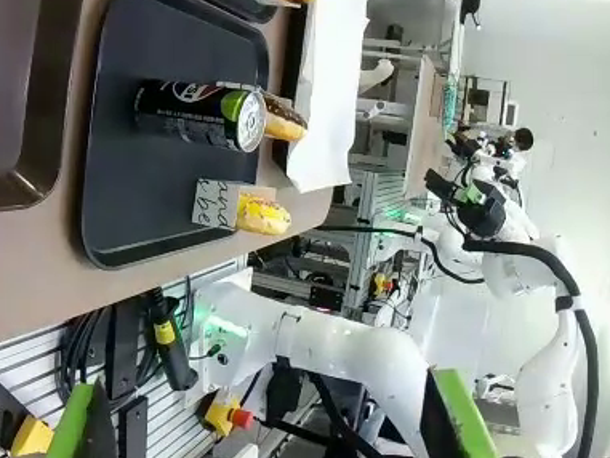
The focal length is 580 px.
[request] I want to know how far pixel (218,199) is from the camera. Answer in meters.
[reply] 0.633 meters.
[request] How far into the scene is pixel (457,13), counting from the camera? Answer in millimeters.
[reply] 3306 millimeters.
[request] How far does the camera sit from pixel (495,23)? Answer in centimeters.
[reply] 432.6 centimeters.
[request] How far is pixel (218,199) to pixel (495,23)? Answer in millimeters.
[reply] 4356 millimeters.
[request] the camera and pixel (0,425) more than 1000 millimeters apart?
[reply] Nope.
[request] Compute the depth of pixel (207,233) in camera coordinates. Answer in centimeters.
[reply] 68.5 centimeters.
